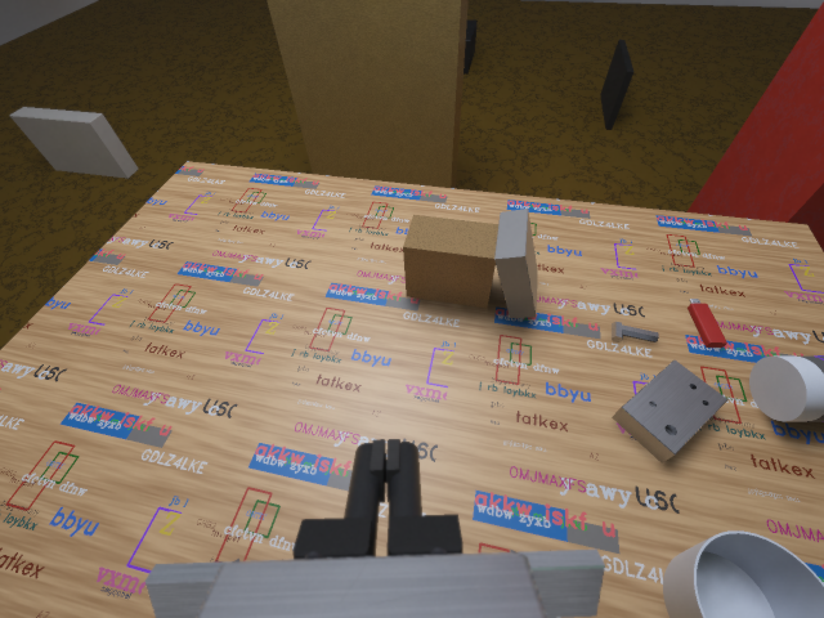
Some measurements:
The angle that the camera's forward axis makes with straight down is 38°.
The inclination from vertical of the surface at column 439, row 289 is 0°.
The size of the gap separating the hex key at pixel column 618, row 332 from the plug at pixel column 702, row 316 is 37 millimetres.
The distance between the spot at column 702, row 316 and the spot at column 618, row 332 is 78 millimetres.
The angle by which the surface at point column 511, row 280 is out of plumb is 0°.
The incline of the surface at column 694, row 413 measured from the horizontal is 0°.
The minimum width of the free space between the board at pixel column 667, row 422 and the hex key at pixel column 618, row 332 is 25 millimetres.
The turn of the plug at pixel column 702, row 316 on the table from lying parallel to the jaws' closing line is 85°.
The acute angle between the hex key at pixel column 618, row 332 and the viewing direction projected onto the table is 70°.
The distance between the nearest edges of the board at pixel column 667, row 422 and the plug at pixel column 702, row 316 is 47 millimetres.
